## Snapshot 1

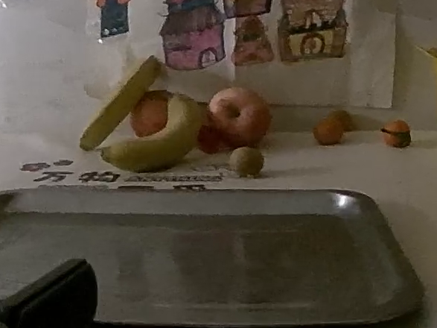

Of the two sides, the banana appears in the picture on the left.
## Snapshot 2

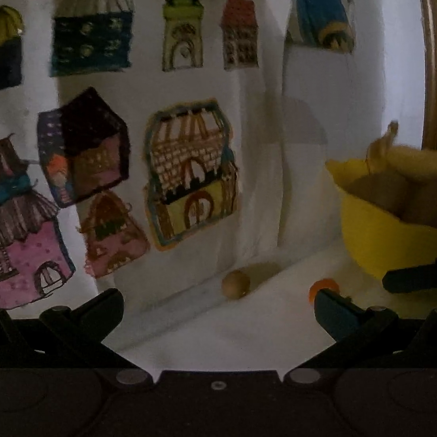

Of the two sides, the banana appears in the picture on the right.
